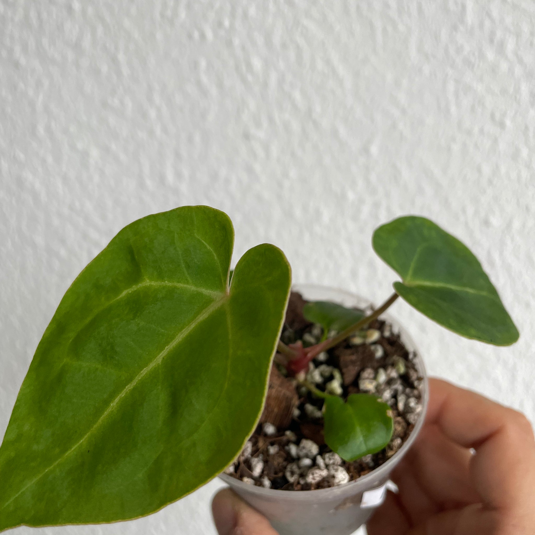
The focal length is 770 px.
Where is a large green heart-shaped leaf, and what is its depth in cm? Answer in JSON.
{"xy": [443, 280], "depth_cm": 26.3}
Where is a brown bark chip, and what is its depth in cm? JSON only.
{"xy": [279, 400], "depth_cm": 25.7}
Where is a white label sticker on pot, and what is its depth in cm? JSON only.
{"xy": [376, 495], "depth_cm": 27.7}
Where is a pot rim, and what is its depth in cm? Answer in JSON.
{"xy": [384, 465], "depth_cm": 24.9}
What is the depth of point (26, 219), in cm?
35.4
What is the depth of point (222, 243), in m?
0.22
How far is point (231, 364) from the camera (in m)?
0.20
